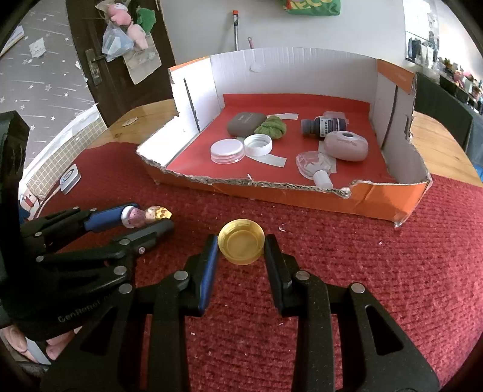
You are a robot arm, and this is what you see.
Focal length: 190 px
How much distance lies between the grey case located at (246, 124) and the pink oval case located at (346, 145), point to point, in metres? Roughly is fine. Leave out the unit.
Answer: 0.13
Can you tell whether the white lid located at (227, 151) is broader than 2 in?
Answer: Nope.
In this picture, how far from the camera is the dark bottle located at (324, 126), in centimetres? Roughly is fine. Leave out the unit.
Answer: 20
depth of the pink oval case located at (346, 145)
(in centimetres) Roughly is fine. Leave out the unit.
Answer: 16
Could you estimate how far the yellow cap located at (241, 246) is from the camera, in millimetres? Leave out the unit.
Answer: 118
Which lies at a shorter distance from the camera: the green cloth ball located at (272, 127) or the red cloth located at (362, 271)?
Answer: red cloth
